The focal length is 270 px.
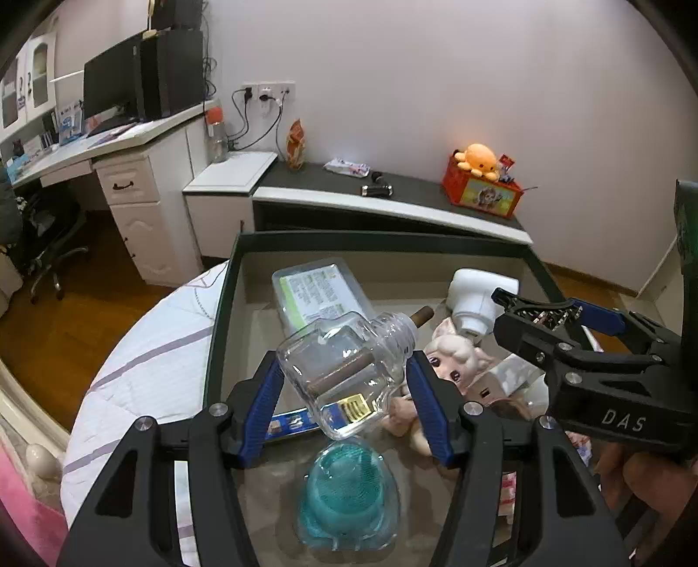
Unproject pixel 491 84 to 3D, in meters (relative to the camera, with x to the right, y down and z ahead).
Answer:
(0.649, -0.883, 0.784)

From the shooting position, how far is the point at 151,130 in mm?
579

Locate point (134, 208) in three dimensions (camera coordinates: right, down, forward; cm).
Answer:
(-77.1, -29.3, 74.3)

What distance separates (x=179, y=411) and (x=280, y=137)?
1.22 meters

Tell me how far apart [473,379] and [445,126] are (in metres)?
1.20

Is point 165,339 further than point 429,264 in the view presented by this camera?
No

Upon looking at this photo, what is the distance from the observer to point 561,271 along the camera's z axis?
4.835ft

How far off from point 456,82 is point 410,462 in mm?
1268

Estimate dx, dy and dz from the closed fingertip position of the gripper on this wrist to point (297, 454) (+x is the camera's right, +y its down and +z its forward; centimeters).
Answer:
(-2.7, 6.6, 0.8)

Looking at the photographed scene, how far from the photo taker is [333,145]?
1095 mm

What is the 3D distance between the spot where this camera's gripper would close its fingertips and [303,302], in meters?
0.06

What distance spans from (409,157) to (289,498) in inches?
50.11

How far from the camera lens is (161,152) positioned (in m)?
0.68

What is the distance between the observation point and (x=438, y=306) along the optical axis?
230 millimetres

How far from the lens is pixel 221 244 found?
1.07 meters

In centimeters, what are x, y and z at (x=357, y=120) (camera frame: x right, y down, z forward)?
(6.3, -72.2, 100.5)

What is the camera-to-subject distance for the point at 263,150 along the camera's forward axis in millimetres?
1114

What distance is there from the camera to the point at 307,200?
2.985ft

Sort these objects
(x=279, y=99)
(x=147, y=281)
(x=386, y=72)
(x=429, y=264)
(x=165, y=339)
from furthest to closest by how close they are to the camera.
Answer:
(x=147, y=281) → (x=279, y=99) → (x=386, y=72) → (x=429, y=264) → (x=165, y=339)

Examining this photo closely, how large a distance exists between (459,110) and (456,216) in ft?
1.66

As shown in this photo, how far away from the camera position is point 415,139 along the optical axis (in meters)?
1.05

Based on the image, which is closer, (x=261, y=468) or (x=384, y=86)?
(x=261, y=468)

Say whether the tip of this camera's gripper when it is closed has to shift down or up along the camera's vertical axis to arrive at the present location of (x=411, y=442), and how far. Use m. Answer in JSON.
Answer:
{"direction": "down", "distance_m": 0.059}

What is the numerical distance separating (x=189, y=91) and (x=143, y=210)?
518 mm

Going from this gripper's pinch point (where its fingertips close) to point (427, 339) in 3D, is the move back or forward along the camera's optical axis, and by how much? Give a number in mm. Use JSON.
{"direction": "forward", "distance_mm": 74}

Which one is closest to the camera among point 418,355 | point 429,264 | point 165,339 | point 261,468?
point 418,355

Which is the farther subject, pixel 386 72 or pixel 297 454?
pixel 386 72
